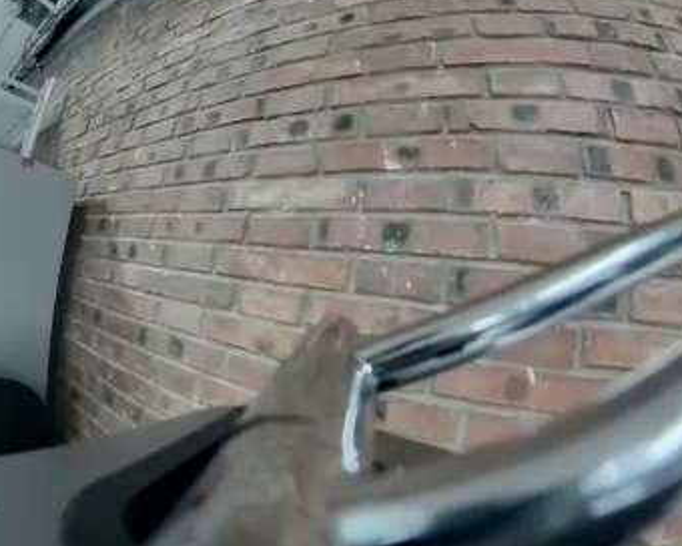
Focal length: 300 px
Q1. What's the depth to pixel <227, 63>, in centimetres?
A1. Roughly 54.0 cm from the viewpoint.

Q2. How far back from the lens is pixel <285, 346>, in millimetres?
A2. Its depth is about 436 mm.

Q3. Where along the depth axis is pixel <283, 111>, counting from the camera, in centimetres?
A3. That's 48.6 cm.

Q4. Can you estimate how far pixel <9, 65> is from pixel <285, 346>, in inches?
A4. Approximately 101.0 in.

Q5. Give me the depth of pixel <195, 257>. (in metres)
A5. Around 0.499 m.

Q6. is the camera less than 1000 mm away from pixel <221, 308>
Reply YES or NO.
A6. YES

